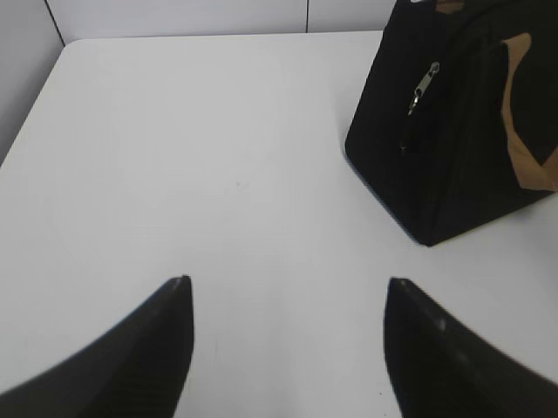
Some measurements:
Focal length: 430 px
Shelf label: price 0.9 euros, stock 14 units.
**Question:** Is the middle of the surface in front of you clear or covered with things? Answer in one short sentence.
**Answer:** The middle of the surface is clear.

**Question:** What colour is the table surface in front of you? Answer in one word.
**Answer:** White

**Question:** Depth check: is the spot at pixel (36, 361) in front of the spot at pixel (534, 252) from the camera's point of view? Answer yes or no.
**Answer:** Yes

**Question:** is the spot at pixel (9, 133) behind the bag located at (454, 156) depth-wise
Answer yes or no.
**Answer:** Yes

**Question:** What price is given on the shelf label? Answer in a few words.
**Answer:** 0.9 euros

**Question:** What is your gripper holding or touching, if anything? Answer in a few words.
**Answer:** Nothing

